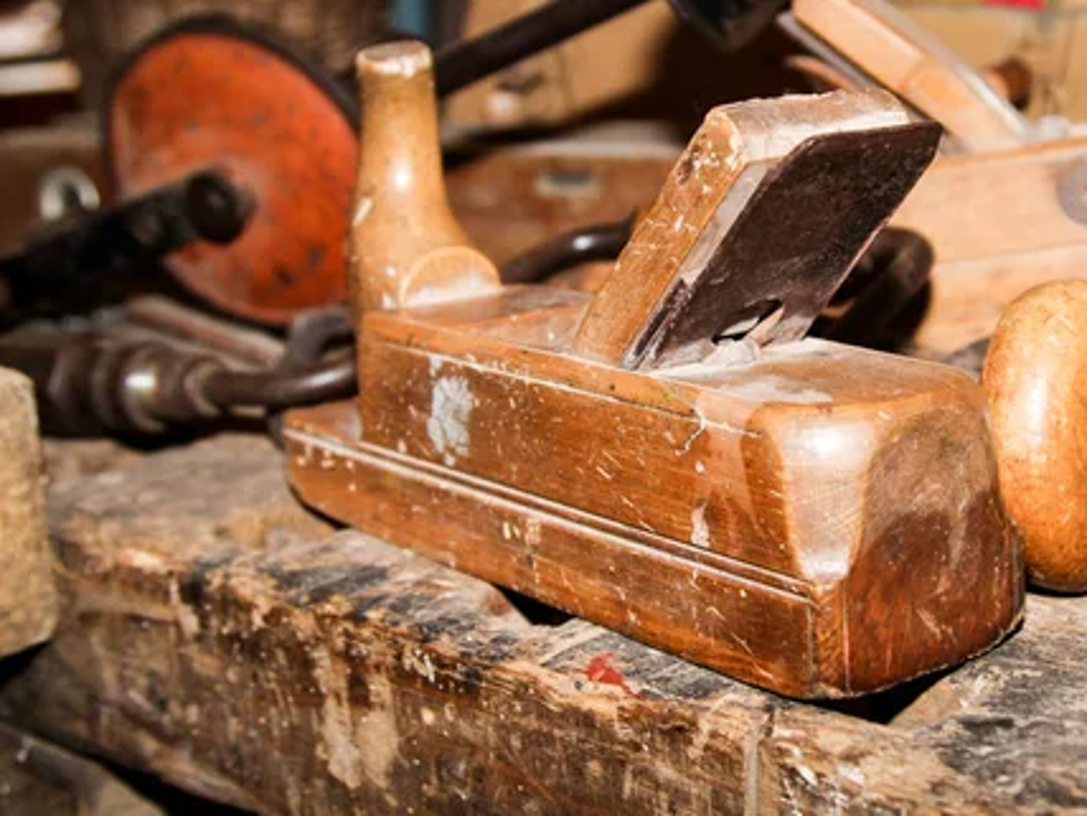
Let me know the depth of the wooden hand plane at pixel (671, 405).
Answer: around 0.586 metres
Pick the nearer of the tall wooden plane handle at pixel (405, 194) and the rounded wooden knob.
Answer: the rounded wooden knob
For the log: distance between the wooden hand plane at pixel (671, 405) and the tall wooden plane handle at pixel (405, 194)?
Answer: around 0.154 metres
